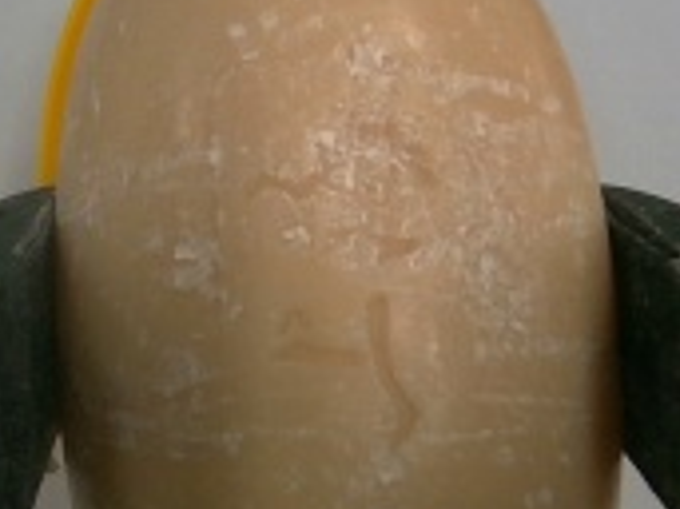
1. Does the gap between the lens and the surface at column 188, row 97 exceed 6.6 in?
no
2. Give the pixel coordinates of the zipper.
no zipper in view
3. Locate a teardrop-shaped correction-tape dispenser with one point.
teardrop-shaped correction-tape dispenser not visible
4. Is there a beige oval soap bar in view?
yes
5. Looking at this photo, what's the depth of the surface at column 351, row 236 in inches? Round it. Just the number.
3
